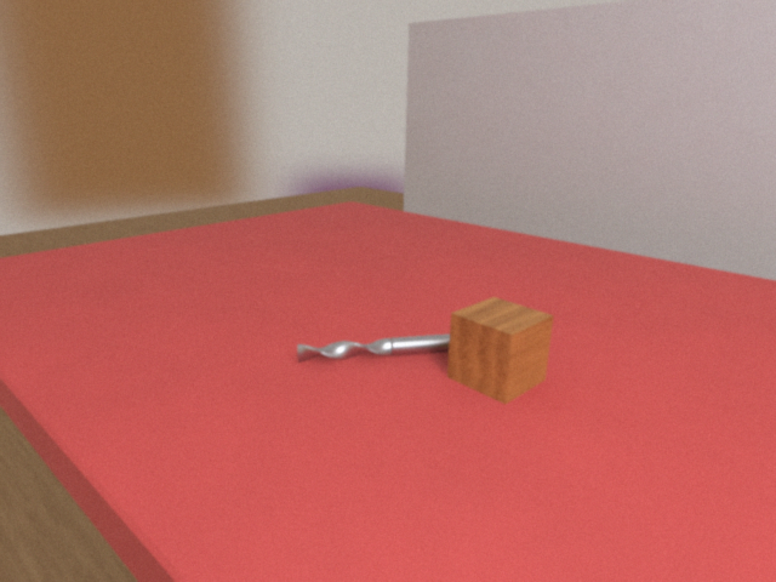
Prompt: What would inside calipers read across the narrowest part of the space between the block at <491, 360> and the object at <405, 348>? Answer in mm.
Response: 13

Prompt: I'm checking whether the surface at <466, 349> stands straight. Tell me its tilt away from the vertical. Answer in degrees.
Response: 0

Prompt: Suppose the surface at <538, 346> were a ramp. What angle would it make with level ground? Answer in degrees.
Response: 90

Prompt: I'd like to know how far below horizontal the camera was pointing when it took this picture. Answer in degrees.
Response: 19

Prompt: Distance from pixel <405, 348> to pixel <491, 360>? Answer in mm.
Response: 63

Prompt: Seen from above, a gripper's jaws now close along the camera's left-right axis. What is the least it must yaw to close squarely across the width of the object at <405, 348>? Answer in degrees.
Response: 78

